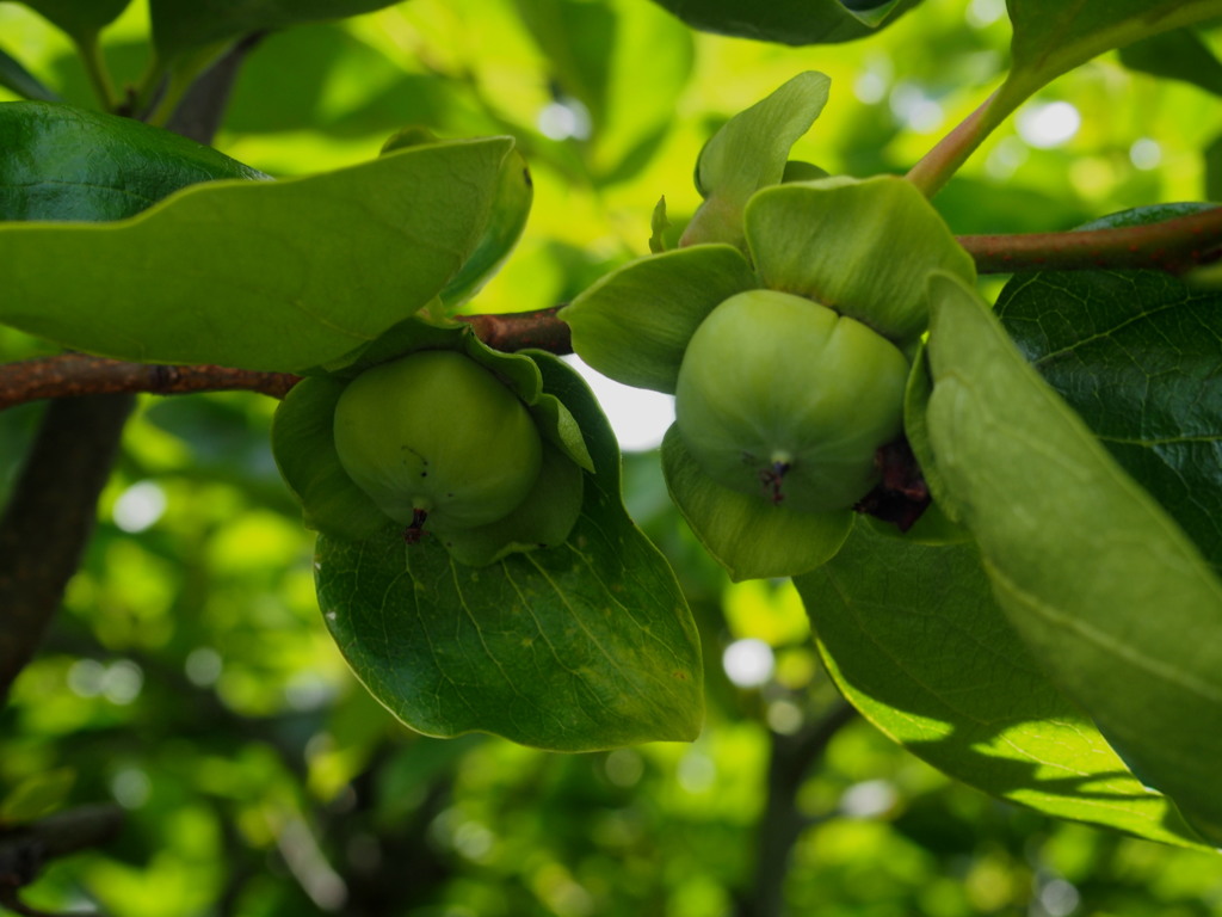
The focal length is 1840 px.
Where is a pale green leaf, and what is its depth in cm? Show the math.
Position in the image: (526, 625)
Edges: (325, 614), (696, 632)
Apparent size = √((696 − 325)² + (632 − 614)²) = 371 px
True size ≈ 5.7 cm
Depth = focal length × true size ÷ apparent size = 1840 × 5.7 ÷ 371 = 28.3 cm
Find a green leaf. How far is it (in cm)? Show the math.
Position in the image: (967, 683)
Edges: (824, 566), (1202, 845)
Apparent size = √((1202 − 824)² + (845 − 566)²) = 470 px
True size ≈ 7.3 cm
Depth = focal length × true size ÷ apparent size = 1840 × 7.3 ÷ 470 = 28.6 cm
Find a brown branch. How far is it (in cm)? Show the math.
Position in the image: (523, 330)
Edges: (460, 318), (571, 336)
Apparent size = √((571 − 460)² + (336 − 318)²) = 112 px
True size ≈ 1.6 cm
Depth = focal length × true size ÷ apparent size = 1840 × 1.6 ÷ 112 = 26.3 cm
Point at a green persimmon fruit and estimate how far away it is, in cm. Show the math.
Position in the image: (790, 400)
Edges: (684, 354), (887, 442)
Apparent size = √((887 − 684)² + (442 − 354)²) = 221 px
True size ≈ 2.8 cm
Depth = focal length × true size ÷ apparent size = 1840 × 2.8 ÷ 221 = 23.3 cm
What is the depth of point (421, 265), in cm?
23.3
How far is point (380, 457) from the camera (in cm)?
25.9
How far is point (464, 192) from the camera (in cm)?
22.8
